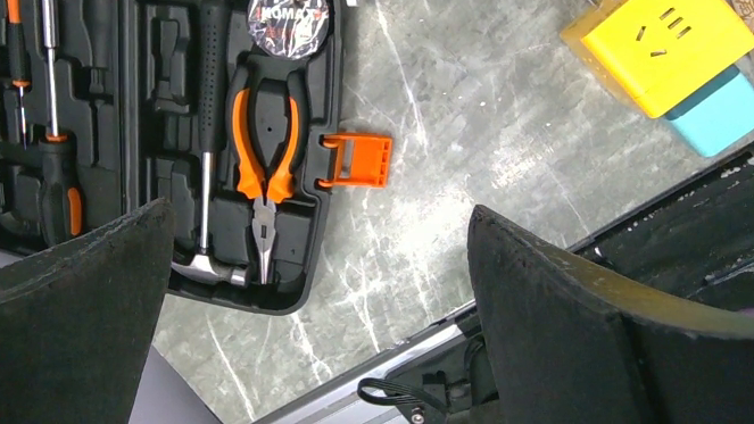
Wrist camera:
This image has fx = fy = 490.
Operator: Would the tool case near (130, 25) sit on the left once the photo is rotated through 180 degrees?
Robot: No
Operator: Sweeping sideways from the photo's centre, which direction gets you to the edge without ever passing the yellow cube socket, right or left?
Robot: Left
